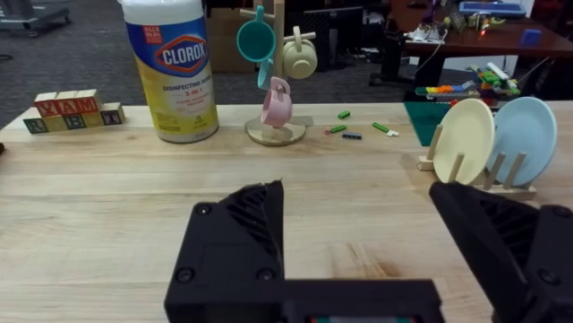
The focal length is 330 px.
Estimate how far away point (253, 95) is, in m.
2.68
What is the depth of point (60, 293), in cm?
32.4
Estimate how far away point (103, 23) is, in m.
4.51
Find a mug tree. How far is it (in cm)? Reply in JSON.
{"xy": [279, 45], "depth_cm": 48.8}
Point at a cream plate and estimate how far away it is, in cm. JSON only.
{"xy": [463, 141], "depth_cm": 41.9}
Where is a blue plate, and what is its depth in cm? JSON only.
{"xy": [525, 138], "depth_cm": 40.9}
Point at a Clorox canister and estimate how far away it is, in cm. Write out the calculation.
Position in the image: (172, 66)
Opposite edges: (139, 74), (209, 60)
Span in pixels = √((209 − 139)² + (74 − 60)²) = 71 px
True span ≈ 10.4 cm
Distance from the camera = focal length × true span ÷ span in pixels = 330 × 10.4 ÷ 71 = 48.3 cm
